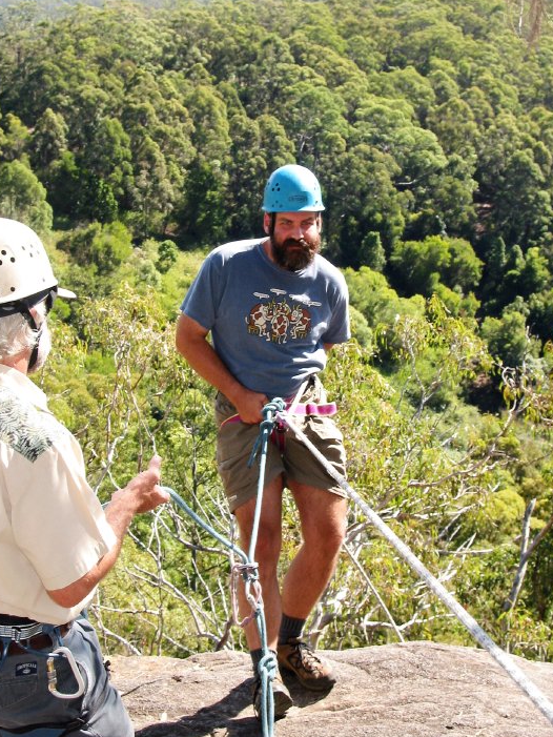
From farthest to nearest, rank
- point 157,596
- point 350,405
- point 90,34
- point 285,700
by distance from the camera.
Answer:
point 90,34
point 157,596
point 350,405
point 285,700

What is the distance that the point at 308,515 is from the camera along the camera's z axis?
10.5ft

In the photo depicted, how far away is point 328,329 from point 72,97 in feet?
141

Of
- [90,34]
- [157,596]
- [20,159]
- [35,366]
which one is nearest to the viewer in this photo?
[35,366]

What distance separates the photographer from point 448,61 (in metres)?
52.4

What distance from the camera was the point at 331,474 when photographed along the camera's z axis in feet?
9.96

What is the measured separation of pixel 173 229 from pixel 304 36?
17677 mm

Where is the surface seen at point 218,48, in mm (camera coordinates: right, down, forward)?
(-3139, -17179, 50471)

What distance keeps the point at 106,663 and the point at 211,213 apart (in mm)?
38329

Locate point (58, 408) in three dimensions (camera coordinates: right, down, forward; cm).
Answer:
(-194, 35, 849)

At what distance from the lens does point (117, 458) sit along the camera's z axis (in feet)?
33.9

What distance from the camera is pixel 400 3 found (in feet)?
203

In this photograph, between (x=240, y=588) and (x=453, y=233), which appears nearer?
(x=240, y=588)

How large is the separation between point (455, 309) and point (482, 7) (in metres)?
34.2

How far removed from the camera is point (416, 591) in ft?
24.1

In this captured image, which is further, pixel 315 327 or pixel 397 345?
pixel 397 345

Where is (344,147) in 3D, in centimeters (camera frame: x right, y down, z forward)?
(306, -998, 4250)

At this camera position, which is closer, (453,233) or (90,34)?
(453,233)

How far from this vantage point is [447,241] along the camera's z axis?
40154mm

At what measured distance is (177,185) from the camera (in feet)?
135

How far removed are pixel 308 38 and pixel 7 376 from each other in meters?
54.3

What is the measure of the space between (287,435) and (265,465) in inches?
5.0

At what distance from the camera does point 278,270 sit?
3241mm
